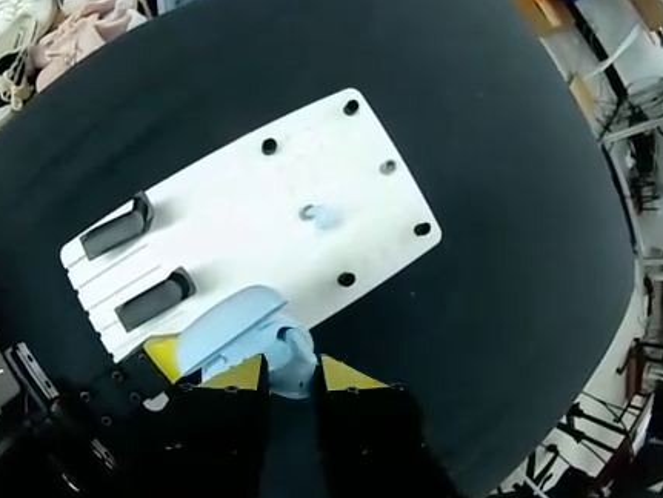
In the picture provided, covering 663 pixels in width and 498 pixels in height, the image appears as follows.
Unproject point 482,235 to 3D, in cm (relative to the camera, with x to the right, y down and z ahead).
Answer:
(15.4, -1.2, 30.5)

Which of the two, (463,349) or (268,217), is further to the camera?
(463,349)

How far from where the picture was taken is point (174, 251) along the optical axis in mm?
227

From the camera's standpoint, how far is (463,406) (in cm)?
30.0

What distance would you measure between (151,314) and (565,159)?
506 mm

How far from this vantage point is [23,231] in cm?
19.6

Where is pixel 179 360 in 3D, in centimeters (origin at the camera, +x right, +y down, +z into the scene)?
(-5.4, 4.1, 10.3)

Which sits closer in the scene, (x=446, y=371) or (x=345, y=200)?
(x=345, y=200)

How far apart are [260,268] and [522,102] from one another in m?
0.372

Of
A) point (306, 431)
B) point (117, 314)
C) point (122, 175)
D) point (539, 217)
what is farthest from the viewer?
point (539, 217)

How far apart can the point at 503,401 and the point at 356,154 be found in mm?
324

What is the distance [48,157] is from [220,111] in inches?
6.79

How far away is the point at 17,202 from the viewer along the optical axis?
7.63 inches

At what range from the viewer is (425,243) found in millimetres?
278

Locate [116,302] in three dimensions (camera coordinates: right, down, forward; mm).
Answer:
(-168, 44, 213)

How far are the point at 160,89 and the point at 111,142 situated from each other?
64 millimetres

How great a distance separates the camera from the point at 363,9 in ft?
0.926

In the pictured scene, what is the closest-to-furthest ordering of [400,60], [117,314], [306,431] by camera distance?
[117,314] → [306,431] → [400,60]

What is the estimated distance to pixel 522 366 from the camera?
0.323 m

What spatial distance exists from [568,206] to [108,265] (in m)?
0.519

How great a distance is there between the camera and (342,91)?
0.270 metres

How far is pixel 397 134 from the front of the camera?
11.10 inches
